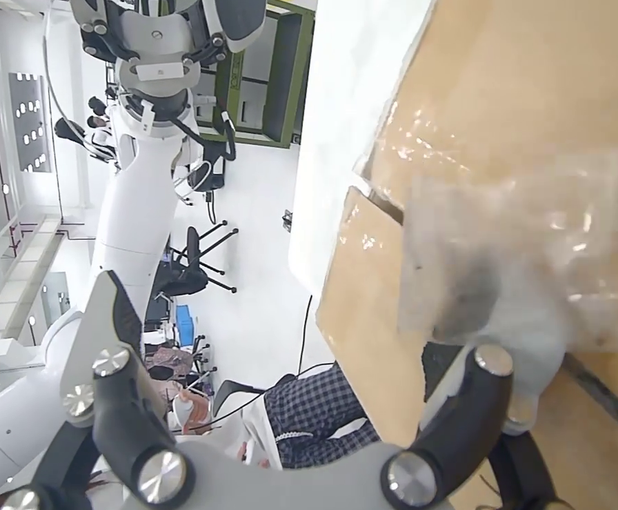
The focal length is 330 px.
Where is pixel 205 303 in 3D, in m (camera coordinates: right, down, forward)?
(-1.306, 0.595, 3.995)

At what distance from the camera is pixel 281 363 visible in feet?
7.619

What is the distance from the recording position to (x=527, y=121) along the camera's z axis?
98mm

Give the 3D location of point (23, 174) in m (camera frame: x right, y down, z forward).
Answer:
(-4.858, -1.362, 5.227)

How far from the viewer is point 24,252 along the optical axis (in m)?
5.362

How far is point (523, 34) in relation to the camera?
0.095 meters

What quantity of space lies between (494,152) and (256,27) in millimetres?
235

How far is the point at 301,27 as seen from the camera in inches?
58.06

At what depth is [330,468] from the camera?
0.199 ft

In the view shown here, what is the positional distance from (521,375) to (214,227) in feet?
11.161

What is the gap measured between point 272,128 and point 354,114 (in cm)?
149.0

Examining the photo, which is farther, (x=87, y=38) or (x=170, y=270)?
(x=170, y=270)

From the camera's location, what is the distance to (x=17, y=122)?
4968 millimetres

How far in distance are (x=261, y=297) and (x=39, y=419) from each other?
2276mm

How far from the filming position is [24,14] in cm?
473.9

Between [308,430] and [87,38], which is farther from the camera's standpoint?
[308,430]

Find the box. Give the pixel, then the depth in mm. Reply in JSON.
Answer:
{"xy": [561, 38], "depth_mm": 88}

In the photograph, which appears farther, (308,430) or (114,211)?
(308,430)
